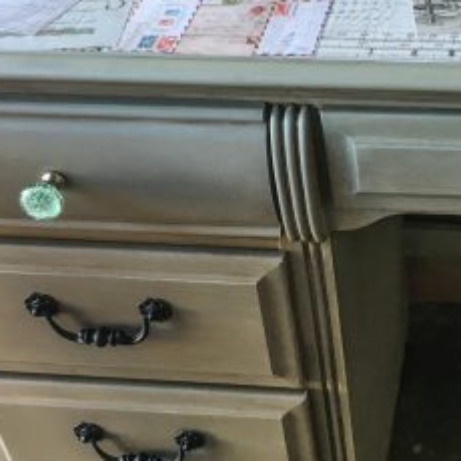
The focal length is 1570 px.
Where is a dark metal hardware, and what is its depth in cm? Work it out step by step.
Pixel: (99, 333)
Opposite edges: (25, 307), (169, 319)
Span in pixels = sqrt((169 - 25)**2 + (319 - 307)**2) = 144 px
True span ~ 13.4 cm
Distance = focal length * true span / span in pixels = 1570 * 13.4 / 144 = 146.1 cm
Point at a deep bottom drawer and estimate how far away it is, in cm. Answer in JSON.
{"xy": [149, 423], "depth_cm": 156.6}
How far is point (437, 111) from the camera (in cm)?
132.3
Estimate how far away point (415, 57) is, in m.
1.305
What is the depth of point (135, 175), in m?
1.360
